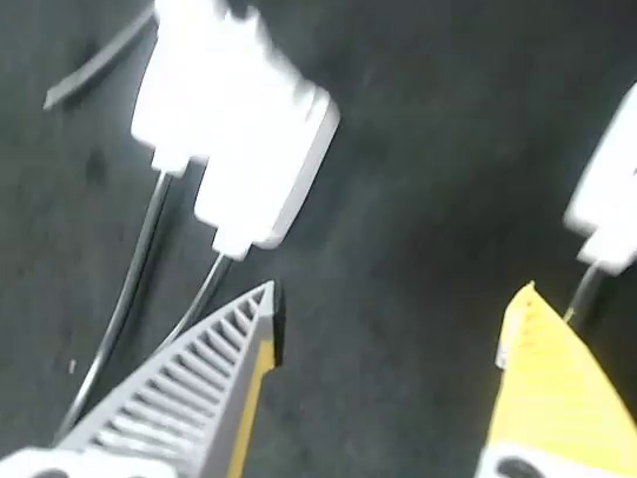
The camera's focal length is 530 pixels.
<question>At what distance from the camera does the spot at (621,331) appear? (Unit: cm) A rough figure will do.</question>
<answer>About 15 centimeters.</answer>
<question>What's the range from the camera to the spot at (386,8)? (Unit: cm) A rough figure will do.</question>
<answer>18 centimeters, roughly.</answer>
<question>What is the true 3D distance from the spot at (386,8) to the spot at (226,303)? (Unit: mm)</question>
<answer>About 113 millimeters, straight-line.</answer>
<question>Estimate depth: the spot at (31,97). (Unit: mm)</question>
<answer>Somewhere near 207 millimeters.</answer>
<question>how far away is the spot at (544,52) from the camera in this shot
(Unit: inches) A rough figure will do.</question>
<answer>About 7 inches.</answer>
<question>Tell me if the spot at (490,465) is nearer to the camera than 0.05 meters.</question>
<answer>No</answer>
